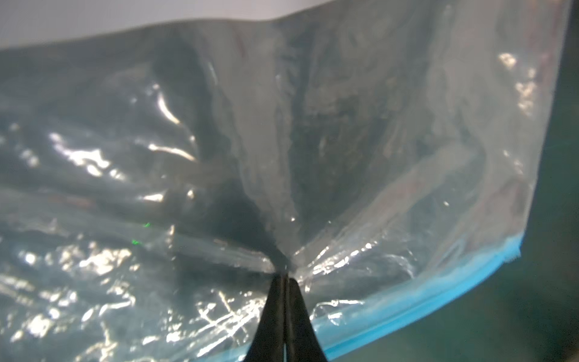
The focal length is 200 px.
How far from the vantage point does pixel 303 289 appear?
0.380 ft

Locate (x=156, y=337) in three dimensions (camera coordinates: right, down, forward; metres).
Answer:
(-0.061, 0.067, 0.095)

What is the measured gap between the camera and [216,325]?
0.349 feet

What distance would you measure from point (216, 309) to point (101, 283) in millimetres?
51

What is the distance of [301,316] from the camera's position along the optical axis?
0.232 feet

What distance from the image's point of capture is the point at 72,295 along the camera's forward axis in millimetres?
75

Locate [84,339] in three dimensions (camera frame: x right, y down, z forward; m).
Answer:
(-0.078, 0.057, 0.078)

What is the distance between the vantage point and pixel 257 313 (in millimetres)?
110

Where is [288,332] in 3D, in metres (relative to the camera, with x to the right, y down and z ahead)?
(-0.001, 0.046, 0.067)

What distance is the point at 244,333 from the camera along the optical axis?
108 millimetres

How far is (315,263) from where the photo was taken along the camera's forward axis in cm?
11.6

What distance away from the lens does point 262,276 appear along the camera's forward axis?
0.363ft

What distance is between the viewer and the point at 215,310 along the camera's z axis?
0.347 ft

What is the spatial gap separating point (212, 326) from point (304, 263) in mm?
56
